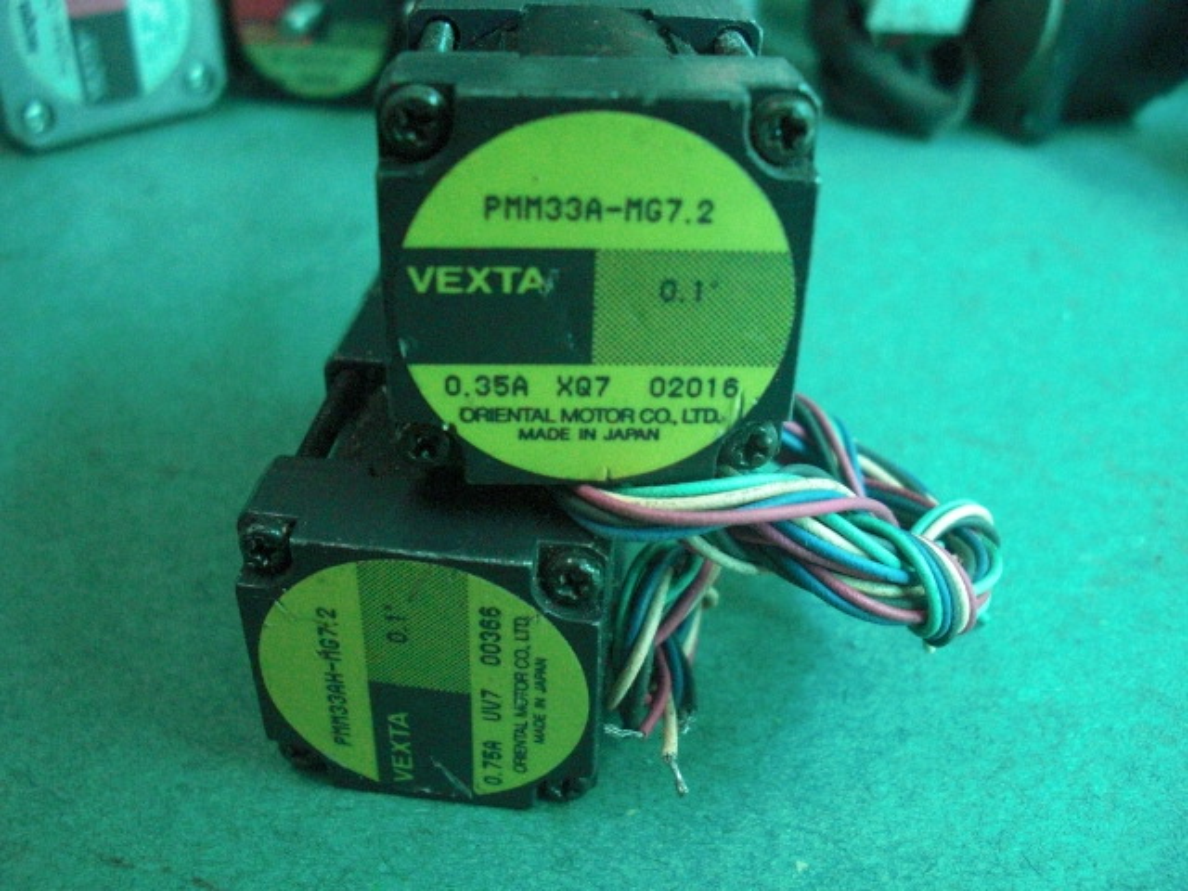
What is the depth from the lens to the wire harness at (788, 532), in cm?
11.2
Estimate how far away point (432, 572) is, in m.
0.107
